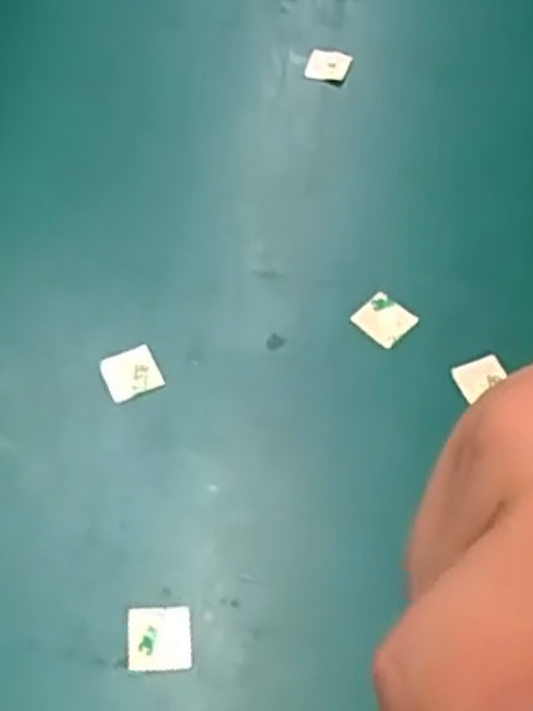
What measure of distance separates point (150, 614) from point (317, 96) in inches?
7.84

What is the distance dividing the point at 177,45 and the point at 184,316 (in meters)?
0.13

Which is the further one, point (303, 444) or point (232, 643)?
point (303, 444)

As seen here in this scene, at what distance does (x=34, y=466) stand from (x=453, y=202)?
160 millimetres

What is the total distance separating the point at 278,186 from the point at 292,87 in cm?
5.3

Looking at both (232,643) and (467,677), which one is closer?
(467,677)

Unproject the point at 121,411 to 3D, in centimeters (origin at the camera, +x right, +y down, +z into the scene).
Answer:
(-4.2, 1.6, 28.5)

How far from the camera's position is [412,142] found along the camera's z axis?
346 mm

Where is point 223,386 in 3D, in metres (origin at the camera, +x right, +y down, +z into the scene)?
(-0.013, 0.009, 0.292)

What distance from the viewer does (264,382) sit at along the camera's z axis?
11.51 inches

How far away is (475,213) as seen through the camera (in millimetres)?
328

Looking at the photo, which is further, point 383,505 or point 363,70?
point 363,70

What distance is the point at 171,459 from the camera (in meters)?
0.28

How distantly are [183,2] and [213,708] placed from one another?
267mm

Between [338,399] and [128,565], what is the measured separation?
77 millimetres

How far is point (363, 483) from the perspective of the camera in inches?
10.83

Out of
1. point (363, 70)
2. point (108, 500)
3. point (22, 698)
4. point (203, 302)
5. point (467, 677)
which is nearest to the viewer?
point (467, 677)

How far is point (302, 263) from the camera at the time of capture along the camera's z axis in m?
0.31

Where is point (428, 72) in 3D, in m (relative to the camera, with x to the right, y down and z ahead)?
(0.061, -0.106, 0.367)

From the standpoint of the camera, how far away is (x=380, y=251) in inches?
12.50

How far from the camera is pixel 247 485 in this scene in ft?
0.90

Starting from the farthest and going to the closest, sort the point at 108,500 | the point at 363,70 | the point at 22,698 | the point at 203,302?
1. the point at 363,70
2. the point at 203,302
3. the point at 108,500
4. the point at 22,698

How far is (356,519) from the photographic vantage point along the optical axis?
0.879 ft
